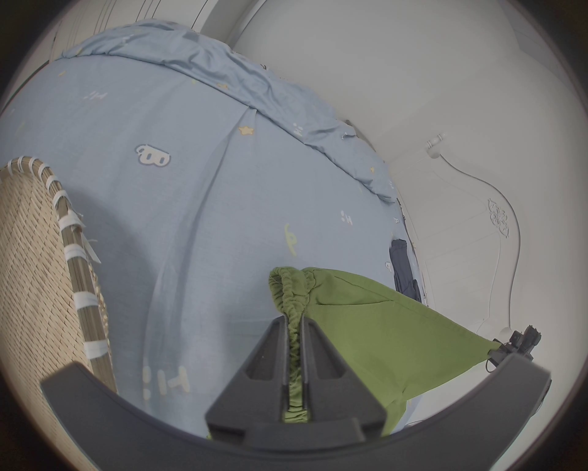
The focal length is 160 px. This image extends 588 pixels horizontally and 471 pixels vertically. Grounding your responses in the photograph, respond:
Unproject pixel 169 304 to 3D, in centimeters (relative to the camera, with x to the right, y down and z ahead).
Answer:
(-11.4, 6.3, 11.6)

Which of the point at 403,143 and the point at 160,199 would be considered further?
the point at 403,143

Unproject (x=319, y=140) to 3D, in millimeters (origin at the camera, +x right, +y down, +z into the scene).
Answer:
(79, -287, 433)

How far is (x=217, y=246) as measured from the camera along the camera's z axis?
0.561ft

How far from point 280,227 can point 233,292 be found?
0.12m

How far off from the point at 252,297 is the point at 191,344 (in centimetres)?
8.2

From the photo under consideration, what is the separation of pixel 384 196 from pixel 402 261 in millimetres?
312

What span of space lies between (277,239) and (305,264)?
0.06m

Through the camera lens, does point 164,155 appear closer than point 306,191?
Yes

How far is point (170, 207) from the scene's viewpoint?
149 mm

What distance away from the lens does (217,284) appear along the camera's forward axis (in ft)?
0.51

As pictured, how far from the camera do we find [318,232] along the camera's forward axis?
0.971 feet

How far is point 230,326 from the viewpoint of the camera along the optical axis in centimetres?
14.5

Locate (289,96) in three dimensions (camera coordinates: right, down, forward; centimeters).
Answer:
(-1.2, -40.6, 37.2)

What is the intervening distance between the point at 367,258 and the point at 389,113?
159.2 centimetres

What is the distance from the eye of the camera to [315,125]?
0.42 meters

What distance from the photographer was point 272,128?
0.35 meters

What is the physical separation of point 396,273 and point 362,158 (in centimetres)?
45.2

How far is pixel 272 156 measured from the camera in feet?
0.98

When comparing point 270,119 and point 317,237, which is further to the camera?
point 270,119

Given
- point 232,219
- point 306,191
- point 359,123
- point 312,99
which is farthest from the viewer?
point 359,123

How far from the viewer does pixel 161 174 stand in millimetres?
152

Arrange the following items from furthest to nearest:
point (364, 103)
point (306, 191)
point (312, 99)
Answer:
point (364, 103)
point (312, 99)
point (306, 191)
